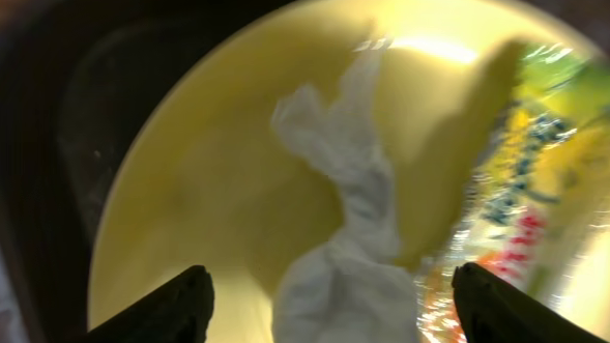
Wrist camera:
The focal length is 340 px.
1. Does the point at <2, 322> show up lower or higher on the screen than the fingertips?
Lower
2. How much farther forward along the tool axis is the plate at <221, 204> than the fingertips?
2.4 cm
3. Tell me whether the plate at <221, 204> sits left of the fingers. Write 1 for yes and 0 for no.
1
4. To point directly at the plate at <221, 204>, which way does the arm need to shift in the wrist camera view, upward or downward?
Up
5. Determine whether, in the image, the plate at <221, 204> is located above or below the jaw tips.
Above
